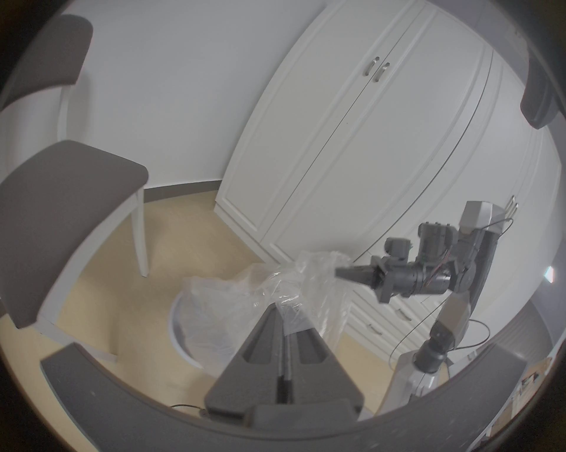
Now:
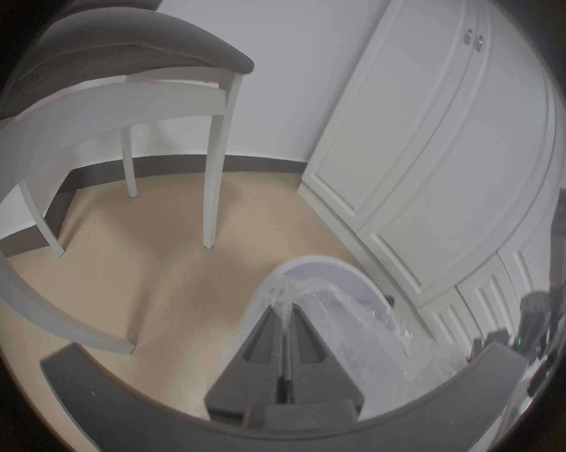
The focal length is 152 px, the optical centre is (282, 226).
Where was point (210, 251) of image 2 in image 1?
[147, 278]
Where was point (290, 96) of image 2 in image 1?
[199, 129]
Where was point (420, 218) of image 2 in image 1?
[302, 230]
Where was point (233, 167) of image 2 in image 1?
[155, 197]
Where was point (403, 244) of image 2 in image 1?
[293, 250]
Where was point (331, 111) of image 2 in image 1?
[241, 134]
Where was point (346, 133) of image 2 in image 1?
[245, 164]
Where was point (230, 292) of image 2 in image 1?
[168, 305]
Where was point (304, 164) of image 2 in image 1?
[218, 182]
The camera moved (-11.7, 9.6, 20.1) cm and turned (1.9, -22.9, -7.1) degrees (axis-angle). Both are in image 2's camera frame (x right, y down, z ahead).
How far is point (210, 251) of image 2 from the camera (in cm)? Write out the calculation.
In image 1: (147, 278)
Lens distortion: too large to triangulate
Estimated depth ≈ 41.3 cm
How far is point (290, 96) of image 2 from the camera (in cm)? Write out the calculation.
In image 1: (199, 129)
Lens distortion: too large to triangulate
Estimated depth ≈ 59.1 cm
